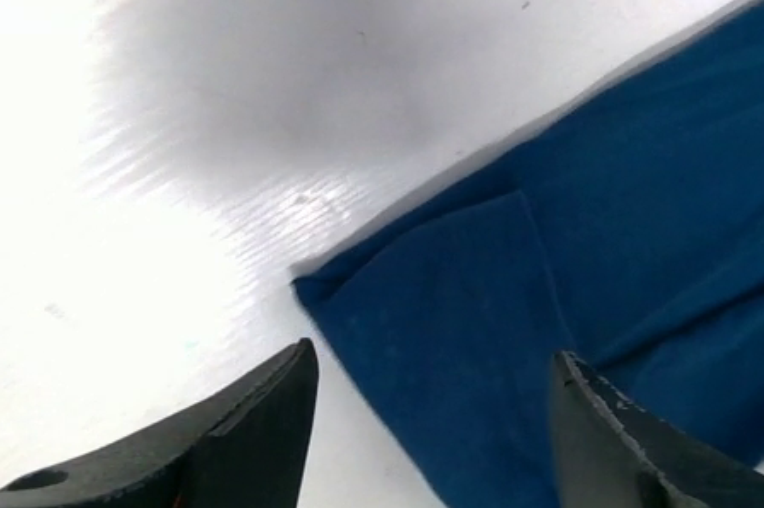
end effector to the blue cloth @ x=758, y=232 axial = 10.0 centimetres.
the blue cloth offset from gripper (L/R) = Right by 12.1 centimetres.
